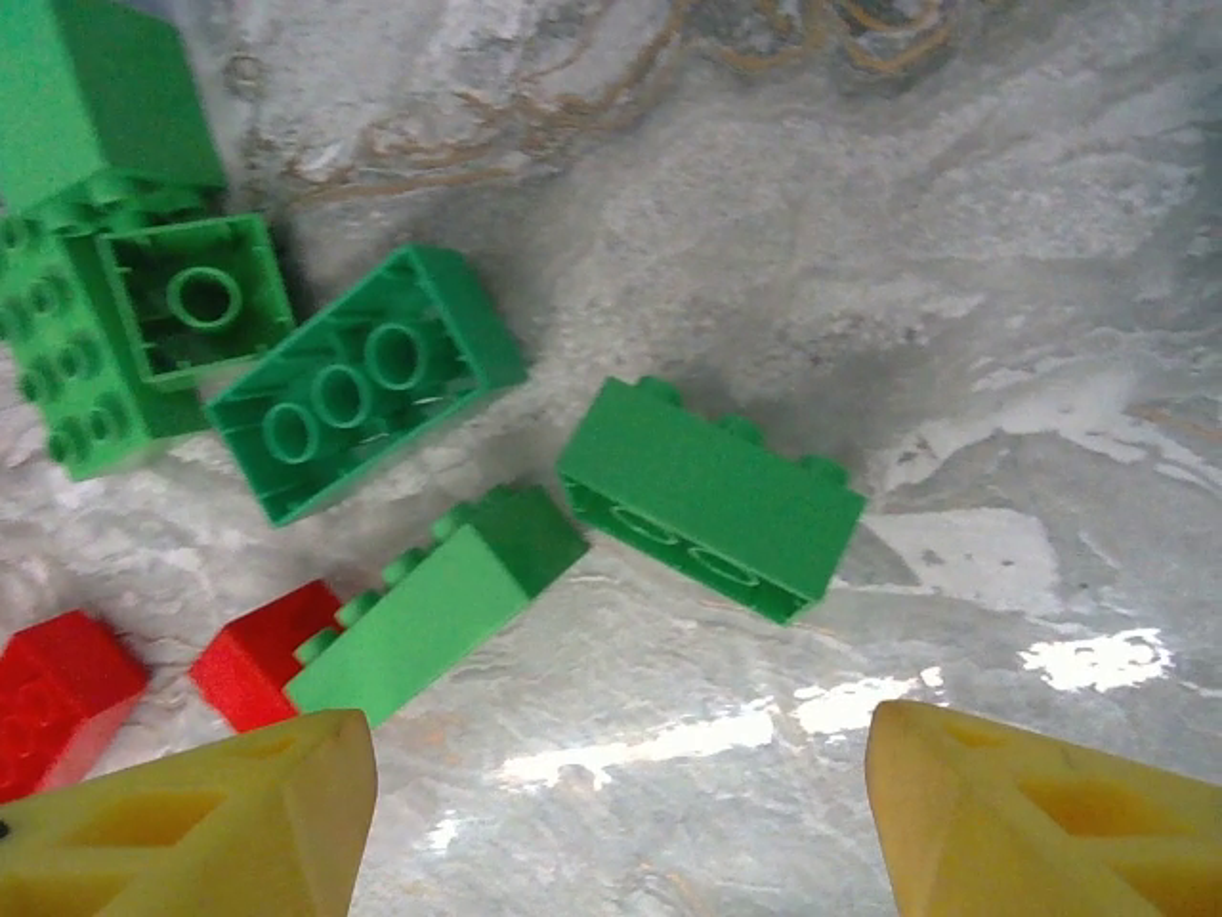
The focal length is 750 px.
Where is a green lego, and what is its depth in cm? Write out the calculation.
Location: (694, 491)
Edge pixels: (579, 425), (838, 559)
Apparent size = sqrt((838 - 579)^2 + (559 - 425)^2) = 292 px
True size: about 4.6 cm
Depth = focal length * true size / apparent size = 750 * 4.6 / 292 = 11.8 cm
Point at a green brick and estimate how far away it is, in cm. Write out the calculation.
Location: (201, 297)
Edge pixels: (180, 223), (221, 368)
Apparent size = sqrt((221 - 180)^2 + (368 - 223)^2) = 151 px
True size: about 3.2 cm
Depth = focal length * true size / apparent size = 750 * 3.2 / 151 = 15.9 cm
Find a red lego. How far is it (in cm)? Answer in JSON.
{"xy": [243, 669], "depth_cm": 16.2}
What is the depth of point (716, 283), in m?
0.145
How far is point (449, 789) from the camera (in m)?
0.191
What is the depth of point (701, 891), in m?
0.173
